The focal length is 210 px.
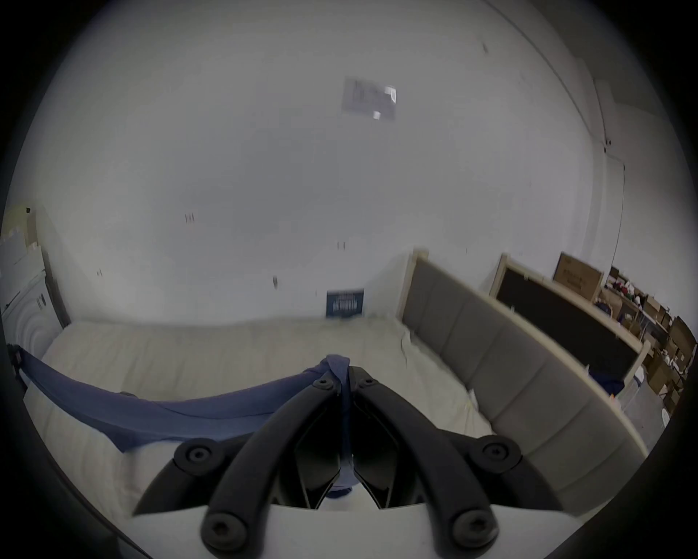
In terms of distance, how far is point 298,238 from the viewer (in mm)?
753

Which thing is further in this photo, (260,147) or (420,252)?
(420,252)

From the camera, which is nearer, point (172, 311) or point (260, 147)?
point (260, 147)

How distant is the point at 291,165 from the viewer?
2.083 feet

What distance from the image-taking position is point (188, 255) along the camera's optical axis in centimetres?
64.1

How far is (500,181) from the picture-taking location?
899 millimetres

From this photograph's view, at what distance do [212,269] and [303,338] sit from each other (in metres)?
0.449

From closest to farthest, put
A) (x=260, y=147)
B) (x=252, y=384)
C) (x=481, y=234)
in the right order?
(x=252, y=384) < (x=260, y=147) < (x=481, y=234)

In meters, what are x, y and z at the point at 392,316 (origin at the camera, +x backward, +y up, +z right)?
(-0.955, -0.171, 0.205)

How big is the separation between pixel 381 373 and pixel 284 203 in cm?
66.3

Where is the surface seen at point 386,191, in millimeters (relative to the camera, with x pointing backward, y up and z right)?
(-770, 354, 149)

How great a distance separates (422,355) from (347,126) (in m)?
0.864

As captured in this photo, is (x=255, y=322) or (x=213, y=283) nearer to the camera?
(x=213, y=283)

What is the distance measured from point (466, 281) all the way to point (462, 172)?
634mm

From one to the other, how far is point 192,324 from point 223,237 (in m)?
0.434

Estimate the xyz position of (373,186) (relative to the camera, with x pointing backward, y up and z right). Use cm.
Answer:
(-74.9, 36.5, 9.6)

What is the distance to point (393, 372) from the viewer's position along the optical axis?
61.0 cm

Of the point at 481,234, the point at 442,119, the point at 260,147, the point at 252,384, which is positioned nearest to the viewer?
the point at 252,384

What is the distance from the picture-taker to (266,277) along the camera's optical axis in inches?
30.64

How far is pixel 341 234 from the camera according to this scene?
2.615 ft

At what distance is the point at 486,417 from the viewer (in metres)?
0.410

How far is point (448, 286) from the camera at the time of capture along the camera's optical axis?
64.2 cm

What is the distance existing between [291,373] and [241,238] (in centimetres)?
50.2
